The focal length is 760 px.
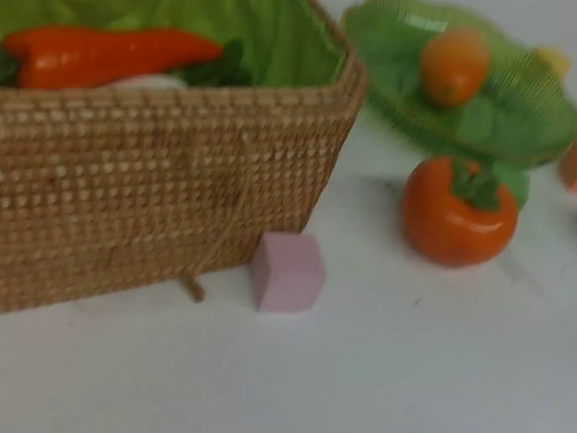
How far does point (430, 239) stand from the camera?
53.4 centimetres

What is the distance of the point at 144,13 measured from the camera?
0.521 metres

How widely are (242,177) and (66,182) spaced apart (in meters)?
0.095

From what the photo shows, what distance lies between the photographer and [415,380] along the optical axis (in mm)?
470

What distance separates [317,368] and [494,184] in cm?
20.1

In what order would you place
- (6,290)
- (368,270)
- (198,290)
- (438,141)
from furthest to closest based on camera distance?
(438,141) > (368,270) > (198,290) > (6,290)

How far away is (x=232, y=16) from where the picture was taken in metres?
0.538

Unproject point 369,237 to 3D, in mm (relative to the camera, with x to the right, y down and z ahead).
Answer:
(60, 16, 562)

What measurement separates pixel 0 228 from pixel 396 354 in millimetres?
242

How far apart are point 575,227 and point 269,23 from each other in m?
0.339

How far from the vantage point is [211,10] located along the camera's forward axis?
1.755 feet

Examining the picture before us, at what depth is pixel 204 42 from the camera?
1.785 feet

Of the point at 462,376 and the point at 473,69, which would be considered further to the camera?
the point at 473,69

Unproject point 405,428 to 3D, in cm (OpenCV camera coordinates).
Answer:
(6.8, 12.5, 43.9)

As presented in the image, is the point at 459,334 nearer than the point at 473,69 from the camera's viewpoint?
Yes

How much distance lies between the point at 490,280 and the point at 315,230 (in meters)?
0.143

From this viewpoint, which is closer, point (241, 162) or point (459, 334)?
point (241, 162)

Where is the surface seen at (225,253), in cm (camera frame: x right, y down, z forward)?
(-3.8, 2.3, 46.9)

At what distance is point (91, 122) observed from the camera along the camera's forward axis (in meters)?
0.362

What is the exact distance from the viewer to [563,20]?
1.083m

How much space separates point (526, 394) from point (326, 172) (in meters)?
0.201

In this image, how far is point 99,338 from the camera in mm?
422

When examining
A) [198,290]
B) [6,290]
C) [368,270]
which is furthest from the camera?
[368,270]
